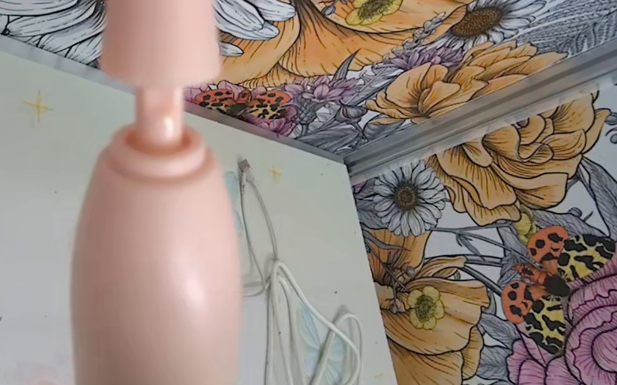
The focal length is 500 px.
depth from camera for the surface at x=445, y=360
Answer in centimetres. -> 88
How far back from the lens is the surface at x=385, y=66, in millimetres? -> 714
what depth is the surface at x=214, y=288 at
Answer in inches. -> 3
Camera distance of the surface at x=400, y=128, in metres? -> 0.91
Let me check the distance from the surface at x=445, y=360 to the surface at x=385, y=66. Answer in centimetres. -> 43
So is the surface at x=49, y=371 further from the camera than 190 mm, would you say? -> yep
